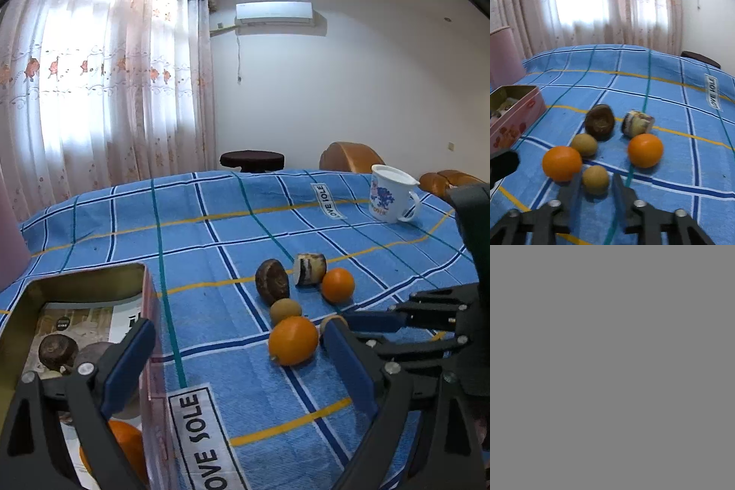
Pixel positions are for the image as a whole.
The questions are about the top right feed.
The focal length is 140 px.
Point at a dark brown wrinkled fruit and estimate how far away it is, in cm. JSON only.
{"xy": [599, 122], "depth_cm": 16.3}
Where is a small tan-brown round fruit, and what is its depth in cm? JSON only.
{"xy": [595, 180], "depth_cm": 11.2}
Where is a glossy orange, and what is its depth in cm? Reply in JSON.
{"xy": [562, 163], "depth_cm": 12.3}
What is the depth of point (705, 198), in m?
0.099
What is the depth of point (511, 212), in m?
0.064
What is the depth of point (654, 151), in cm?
12.2
